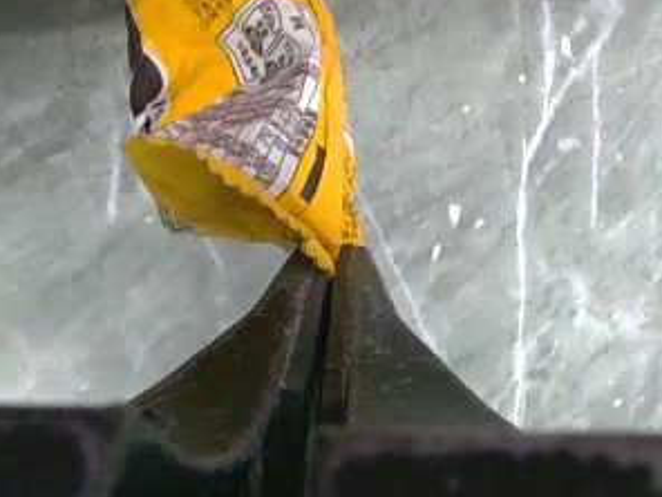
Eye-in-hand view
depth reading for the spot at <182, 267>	24.8 cm
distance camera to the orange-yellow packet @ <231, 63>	14.8 cm
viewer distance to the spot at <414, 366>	10.3 cm
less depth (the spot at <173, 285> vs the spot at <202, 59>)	the spot at <202, 59>
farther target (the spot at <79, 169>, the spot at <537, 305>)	the spot at <537, 305>
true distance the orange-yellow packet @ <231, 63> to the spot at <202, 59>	0.5 cm
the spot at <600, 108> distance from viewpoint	29.2 cm
